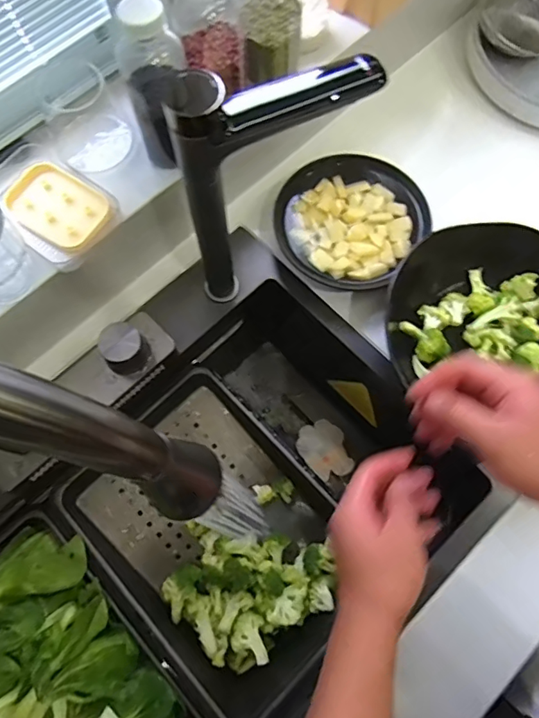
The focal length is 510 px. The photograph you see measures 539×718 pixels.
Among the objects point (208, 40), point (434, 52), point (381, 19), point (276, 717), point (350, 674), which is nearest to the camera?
point (350, 674)

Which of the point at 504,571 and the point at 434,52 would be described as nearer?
the point at 504,571

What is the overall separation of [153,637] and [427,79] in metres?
0.85

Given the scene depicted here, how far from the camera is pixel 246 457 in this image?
2.243ft

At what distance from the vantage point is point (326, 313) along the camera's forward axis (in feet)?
2.10

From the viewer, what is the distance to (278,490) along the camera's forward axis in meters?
0.67

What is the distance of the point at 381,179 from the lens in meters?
0.65

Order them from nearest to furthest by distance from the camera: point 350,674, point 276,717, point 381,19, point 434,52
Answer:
point 350,674
point 276,717
point 381,19
point 434,52

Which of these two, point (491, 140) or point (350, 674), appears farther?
point (491, 140)

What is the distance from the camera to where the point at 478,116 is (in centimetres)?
75.9

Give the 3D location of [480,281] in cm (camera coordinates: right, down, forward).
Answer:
(25.4, -9.3, 61.8)

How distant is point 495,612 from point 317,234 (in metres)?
0.46

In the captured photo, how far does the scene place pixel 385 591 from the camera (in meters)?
0.38

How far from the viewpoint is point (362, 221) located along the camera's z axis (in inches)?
25.34

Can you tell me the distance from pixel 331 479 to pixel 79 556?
363 mm

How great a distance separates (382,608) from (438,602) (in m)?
0.21

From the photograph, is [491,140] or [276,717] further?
[491,140]

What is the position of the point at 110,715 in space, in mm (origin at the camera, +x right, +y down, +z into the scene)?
(-171, 381, 555)

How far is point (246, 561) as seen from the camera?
634 mm

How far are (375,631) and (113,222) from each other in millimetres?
452

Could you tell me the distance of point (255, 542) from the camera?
658 millimetres

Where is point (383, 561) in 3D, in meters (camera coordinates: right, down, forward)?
(0.086, 0.153, 0.394)

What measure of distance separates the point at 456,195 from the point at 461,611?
2.017ft
